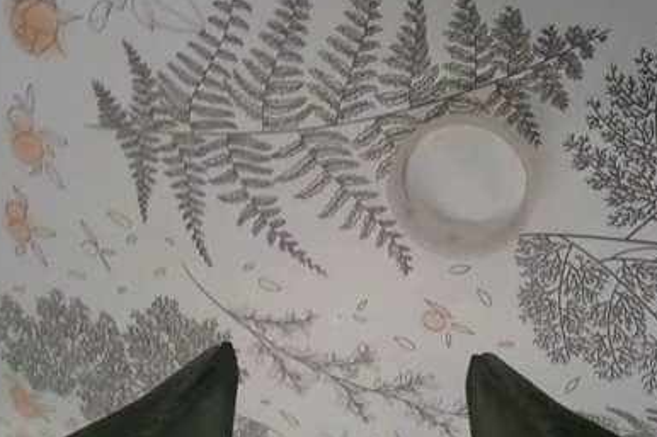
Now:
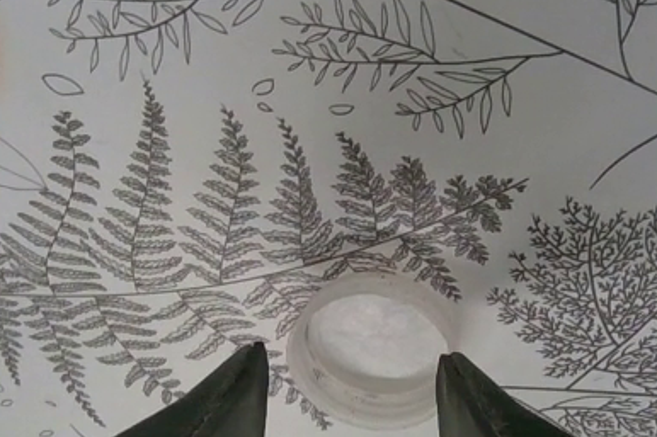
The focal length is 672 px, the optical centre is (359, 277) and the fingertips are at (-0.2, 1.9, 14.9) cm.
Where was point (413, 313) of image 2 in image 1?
[498, 155]
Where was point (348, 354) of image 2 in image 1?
[437, 194]
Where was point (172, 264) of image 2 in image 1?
[298, 104]
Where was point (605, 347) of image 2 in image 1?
out of view
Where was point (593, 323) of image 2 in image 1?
[654, 173]
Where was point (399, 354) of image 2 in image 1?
[481, 194]
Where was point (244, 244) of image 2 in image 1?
[361, 86]
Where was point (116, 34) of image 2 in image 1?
out of view
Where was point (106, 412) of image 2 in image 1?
[215, 251]
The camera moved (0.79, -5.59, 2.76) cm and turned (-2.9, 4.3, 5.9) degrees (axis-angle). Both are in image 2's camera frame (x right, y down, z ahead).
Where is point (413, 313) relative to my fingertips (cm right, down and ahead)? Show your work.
Match in image 1: (498, 155)
Lens distortion: small
Without the rotation = (498, 155) rotated by (2.9, -4.3, -5.9) degrees = (432, 110)
Disparity in y = 110 - 313 = -203 px
Pixels from centre = 110 - 277 = -167 px
Depth = (focal length · move down - pixels from centre · move ahead) / disparity = (672 · (-5.59) - (-167) · 2.76) / (-203) = (-3756.48 - (-460.92)) / (-203) = -3295.56 / (-203) = 16.2 cm
Right of the camera = (x - centre x) · depth / focal length = (413 - 359) · 16.2 / 672 = 1.3 cm
Down from the camera = (y - centre y) · depth / focal length = (313 - 277) · 16.2 / 672 = 0.9 cm
From the fingertips = (right, down, depth) - fingertips = (1.3, 0.9, 16.2) - (-0.2, 1.9, 14.9) = (1.5, -1.0, 1.3) cm
If I closed now, would that point be between the fingertips? no
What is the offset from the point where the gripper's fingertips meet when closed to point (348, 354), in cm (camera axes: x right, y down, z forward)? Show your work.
Match in image 1: (437, 194)
Lens distortion: small
Without the rotation = (437, 194) rotated by (2.9, -4.3, -5.9) degrees = (376, 155)
Disparity in y = 155 - 354 = -199 px
Pixels from centre = 155 - 277 = -122 px
Depth = (focal length · move down - pixels from centre · move ahead) / disparity = (672 · (-5.59) - (-122) · 2.76) / (-199) = (-3756.48 - (-336.72)) / (-199) = -3419.76 / (-199) = 17.2 cm
Right of the camera = (x - centre x) · depth / focal length = (348 - 359) · 17.2 / 672 = -0.3 cm
Down from the camera = (y - centre y) · depth / focal length = (354 - 277) · 17.2 / 672 = 2.0 cm
From the fingertips = (right, down, depth) - fingertips = (-0.3, 2.0, 17.2) - (-0.2, 1.9, 14.9) = (-0.1, 0.1, 2.3) cm
If I closed now, would that point be between the fingertips? maybe
